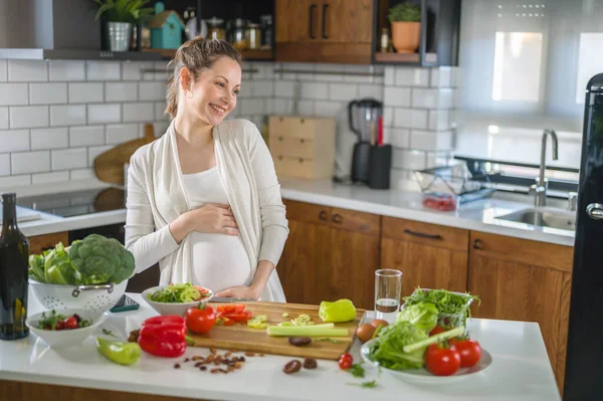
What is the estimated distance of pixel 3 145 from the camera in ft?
13.0

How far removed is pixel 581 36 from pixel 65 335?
3.01 metres

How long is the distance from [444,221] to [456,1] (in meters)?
1.34

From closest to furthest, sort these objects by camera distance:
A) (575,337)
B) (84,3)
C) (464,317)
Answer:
(464,317) < (575,337) < (84,3)

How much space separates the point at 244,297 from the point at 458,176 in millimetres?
1782

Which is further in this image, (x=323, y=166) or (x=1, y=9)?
(x=323, y=166)

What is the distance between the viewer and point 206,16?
15.4 feet

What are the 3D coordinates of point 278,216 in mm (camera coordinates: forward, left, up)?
(2764, 80, -57)

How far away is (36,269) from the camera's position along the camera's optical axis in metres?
2.05

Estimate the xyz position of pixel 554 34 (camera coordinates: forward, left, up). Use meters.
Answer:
(3.98, -1.29, 0.85)

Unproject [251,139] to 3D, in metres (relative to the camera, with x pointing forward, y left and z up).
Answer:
(2.75, 0.18, 0.22)

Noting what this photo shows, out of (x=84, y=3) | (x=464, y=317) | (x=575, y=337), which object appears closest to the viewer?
(x=464, y=317)

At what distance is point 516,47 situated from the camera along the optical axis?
13.6 ft

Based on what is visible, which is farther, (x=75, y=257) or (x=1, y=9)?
(x=1, y=9)

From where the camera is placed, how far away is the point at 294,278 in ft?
14.5

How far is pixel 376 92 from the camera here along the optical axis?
4656mm

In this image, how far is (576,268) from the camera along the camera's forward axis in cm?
316

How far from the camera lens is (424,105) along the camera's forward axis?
4.37 metres

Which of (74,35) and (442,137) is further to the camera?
(442,137)

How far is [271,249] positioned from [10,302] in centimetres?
100

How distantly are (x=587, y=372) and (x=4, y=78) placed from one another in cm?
304

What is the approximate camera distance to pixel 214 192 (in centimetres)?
270

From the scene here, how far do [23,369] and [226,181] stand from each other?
105 cm
